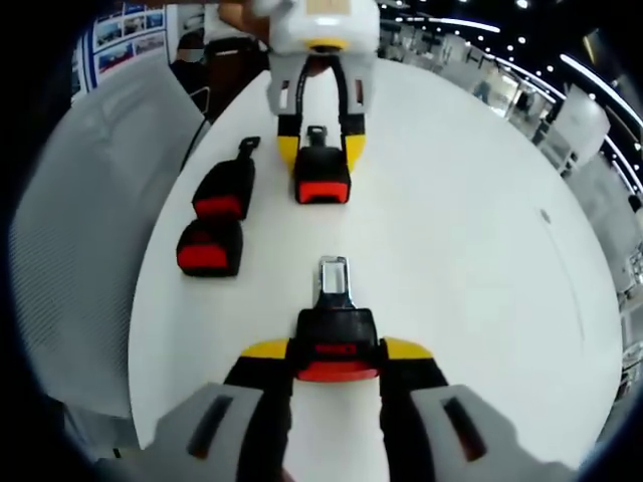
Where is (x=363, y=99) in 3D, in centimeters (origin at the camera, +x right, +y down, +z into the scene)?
(3.2, -13.4, 15.9)

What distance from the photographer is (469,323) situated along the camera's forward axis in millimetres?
144

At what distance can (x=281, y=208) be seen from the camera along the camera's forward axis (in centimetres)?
19.4

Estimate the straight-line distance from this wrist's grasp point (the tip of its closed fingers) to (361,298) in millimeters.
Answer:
41

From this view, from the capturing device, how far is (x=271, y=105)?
15.7 cm

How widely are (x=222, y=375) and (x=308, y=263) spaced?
0.356 feet

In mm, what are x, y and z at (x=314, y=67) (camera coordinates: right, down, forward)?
(-13, -174, 153)

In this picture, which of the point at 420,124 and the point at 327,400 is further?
the point at 420,124

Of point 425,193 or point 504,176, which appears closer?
point 425,193

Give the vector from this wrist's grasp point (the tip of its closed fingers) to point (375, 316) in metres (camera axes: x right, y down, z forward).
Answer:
(0.030, -0.011, 0.021)

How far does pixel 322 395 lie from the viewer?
0.114 metres

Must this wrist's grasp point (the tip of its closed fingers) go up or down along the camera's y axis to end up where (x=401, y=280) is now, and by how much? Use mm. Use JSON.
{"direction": "up", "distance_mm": 34}

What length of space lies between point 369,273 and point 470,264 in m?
0.109

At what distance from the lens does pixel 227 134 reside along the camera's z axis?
274mm

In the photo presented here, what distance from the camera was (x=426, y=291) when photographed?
0.159m

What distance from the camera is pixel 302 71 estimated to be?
0.454 ft

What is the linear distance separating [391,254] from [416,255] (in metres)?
0.024

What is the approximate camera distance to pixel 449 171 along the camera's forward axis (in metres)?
0.258

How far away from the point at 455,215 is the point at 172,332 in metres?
0.299

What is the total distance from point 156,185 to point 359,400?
322 mm

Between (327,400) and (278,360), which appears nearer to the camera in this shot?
(278,360)

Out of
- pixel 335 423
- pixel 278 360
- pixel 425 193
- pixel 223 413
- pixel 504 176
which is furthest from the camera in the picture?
pixel 504 176

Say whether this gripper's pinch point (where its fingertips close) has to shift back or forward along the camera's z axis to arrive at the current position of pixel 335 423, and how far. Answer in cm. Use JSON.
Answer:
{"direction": "back", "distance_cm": 2.2}

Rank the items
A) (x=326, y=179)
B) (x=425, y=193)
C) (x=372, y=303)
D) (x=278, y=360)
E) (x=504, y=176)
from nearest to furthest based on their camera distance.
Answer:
(x=278, y=360)
(x=372, y=303)
(x=326, y=179)
(x=425, y=193)
(x=504, y=176)

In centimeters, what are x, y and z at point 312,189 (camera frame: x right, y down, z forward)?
(-1.4, -5.1, 18.3)

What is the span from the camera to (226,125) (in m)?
0.294

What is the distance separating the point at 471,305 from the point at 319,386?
143 millimetres
